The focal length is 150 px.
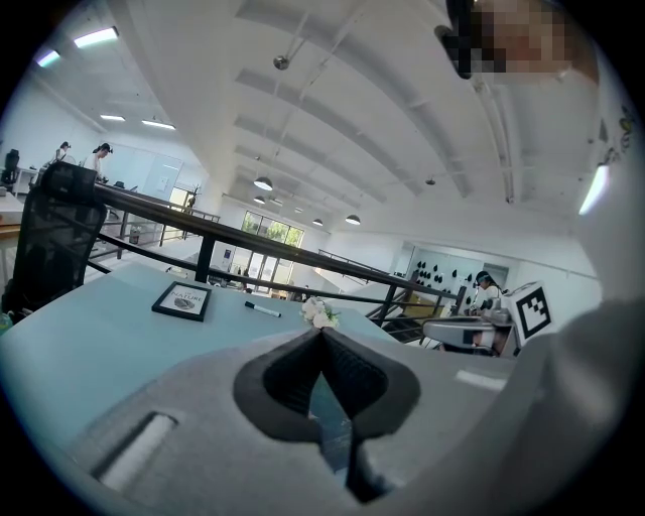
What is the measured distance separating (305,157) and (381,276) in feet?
13.534

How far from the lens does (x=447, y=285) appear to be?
442.4cm

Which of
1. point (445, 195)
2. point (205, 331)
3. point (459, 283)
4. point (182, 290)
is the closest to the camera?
point (205, 331)

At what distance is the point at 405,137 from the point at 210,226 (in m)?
3.675

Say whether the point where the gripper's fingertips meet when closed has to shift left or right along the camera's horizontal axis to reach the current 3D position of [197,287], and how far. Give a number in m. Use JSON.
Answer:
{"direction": "left", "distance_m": 0.483}

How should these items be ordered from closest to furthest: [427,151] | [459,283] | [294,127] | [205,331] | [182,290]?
[205,331] < [182,290] < [427,151] < [294,127] < [459,283]

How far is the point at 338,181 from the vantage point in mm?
4917

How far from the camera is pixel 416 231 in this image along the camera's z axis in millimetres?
4234

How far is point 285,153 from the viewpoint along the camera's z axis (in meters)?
4.032

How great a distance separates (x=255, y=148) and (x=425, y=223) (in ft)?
18.699

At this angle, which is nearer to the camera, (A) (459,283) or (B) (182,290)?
(B) (182,290)

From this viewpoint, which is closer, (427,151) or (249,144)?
(427,151)

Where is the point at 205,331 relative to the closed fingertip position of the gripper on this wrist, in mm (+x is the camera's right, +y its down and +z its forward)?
(-312, 148, 204)

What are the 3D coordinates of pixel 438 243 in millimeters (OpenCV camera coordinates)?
(3301, -301, 3657)

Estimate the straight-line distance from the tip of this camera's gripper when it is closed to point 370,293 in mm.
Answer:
3267

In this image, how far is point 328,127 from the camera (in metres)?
2.832

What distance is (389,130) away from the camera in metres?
2.430

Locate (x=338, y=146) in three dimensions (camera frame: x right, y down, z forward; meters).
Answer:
(0.422, -2.752, 3.402)

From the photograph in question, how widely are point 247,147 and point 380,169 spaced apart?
4.101 meters

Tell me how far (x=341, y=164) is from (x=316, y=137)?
113.3 centimetres

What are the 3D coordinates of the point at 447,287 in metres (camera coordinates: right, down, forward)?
(4.463, 1.193, 4.401)

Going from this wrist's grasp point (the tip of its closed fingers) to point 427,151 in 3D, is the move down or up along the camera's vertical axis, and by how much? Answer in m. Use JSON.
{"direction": "up", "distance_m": 2.248}

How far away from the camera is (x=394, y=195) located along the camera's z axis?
4.674 m

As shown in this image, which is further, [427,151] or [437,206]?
[437,206]

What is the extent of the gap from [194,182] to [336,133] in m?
4.236

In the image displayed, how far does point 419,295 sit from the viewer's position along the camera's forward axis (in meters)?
4.381

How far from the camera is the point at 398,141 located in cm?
261.9
